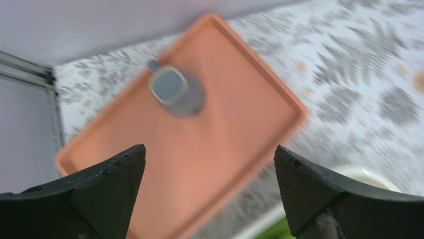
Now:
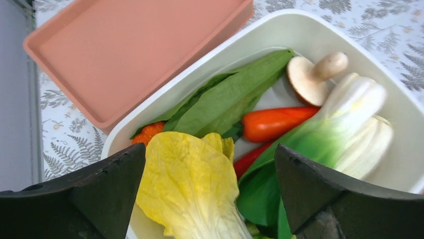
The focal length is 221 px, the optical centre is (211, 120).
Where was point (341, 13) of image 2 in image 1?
[404, 126]
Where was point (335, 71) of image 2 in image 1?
out of view
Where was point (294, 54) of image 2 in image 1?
hidden
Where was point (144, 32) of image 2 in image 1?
[181, 145]
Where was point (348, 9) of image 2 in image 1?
[414, 121]
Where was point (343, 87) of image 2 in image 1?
out of view
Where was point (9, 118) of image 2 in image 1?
hidden
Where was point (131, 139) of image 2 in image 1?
out of view
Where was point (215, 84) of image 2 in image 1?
out of view
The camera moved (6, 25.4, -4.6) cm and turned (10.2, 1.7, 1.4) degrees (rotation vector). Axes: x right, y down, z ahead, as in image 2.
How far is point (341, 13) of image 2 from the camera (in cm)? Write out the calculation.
Match in image 1: (404, 126)
Lens distortion: small
Corrected for the turn = (404, 126) rotated by (-10.2, -1.7, -1.4) degrees = (397, 161)
Parallax in y = 161 - 13 = 148 px
Pixels from centre = 161 - 120 = 41 px
Depth = (focal length × move down - pixels from centre × move ahead) / parallax = (221 × 25.4 - 41 × (-4.6)) / 148 = (5613.4 - (-188.6)) / 148 = 5802 / 148 = 39.2 cm
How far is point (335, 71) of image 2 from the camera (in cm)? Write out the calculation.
Match in image 1: out of view, so can't triangulate
Estimated depth ≈ 28.4 cm
